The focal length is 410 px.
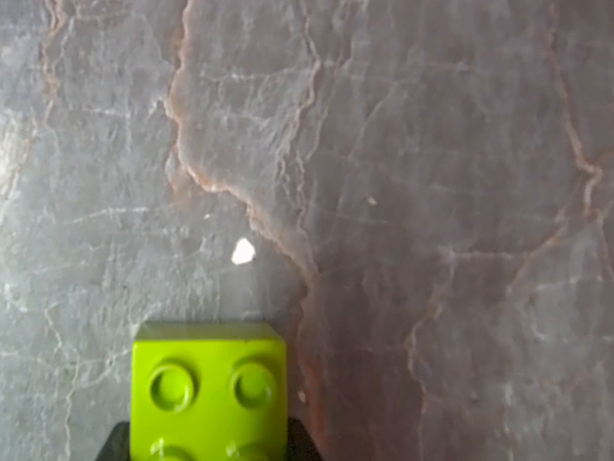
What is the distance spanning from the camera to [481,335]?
5.22 inches

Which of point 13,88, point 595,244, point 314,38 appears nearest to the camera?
point 13,88

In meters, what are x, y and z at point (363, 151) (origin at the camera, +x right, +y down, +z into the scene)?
(0.014, -0.021, 0.121)

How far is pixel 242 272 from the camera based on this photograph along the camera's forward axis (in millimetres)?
107

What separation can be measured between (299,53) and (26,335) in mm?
98

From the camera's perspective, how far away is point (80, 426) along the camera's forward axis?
90 millimetres

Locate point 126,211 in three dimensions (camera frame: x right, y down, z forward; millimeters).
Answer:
(-45, -4, 96)

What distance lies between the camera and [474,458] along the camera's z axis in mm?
130

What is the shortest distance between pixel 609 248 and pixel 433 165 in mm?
60

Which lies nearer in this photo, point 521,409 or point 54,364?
point 54,364

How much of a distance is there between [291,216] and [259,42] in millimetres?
45

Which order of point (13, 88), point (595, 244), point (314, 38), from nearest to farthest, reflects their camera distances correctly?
point (13, 88) < point (314, 38) < point (595, 244)

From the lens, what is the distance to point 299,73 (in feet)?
0.38

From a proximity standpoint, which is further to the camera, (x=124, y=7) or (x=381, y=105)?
(x=381, y=105)

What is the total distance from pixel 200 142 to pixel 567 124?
0.11 metres

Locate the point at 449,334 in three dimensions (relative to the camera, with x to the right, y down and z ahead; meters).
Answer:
(0.037, 0.026, 0.129)

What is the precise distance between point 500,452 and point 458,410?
0.65 inches

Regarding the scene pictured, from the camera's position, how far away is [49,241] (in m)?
0.09

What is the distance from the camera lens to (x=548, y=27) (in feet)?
0.48

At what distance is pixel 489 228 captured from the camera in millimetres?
135

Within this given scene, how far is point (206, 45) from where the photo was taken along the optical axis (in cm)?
10.5

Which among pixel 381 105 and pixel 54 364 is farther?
pixel 381 105

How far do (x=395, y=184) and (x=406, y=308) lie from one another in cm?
3.2
